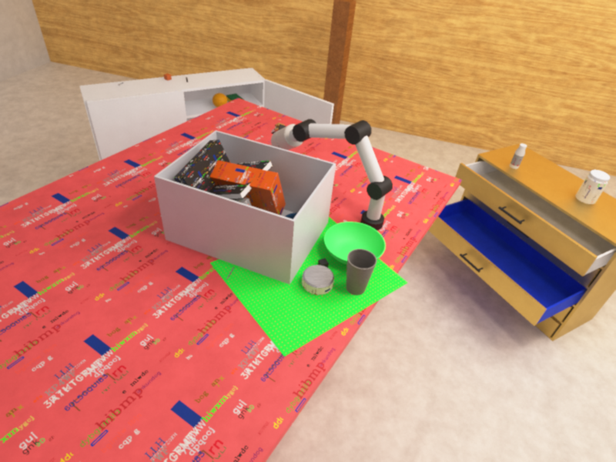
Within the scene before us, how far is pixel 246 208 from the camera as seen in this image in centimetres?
104.4

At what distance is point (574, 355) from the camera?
6.380 feet

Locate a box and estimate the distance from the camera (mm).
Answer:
(202,166), 1173 mm

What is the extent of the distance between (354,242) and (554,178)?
124.9 cm

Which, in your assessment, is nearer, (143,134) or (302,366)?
(302,366)

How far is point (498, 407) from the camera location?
171.7cm

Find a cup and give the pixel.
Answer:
(357,274)

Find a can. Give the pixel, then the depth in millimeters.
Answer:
(317, 279), 1122 millimeters

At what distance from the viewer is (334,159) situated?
1.683 meters

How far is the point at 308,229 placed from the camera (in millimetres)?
1156

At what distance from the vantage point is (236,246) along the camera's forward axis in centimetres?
114.0

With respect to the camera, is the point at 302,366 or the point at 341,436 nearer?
the point at 302,366

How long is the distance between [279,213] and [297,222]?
0.262m

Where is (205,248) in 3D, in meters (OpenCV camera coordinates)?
(-0.288, 0.049, 1.197)

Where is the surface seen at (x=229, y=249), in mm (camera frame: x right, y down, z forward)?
(-214, 52, 1160)

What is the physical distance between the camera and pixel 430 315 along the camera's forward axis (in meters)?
2.060

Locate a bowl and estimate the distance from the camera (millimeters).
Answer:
(353, 239), 1297 millimeters

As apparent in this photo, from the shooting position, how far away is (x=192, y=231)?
3.859 ft

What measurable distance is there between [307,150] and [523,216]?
96.3cm

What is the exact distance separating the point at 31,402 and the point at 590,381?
206.9cm

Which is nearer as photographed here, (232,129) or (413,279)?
(232,129)
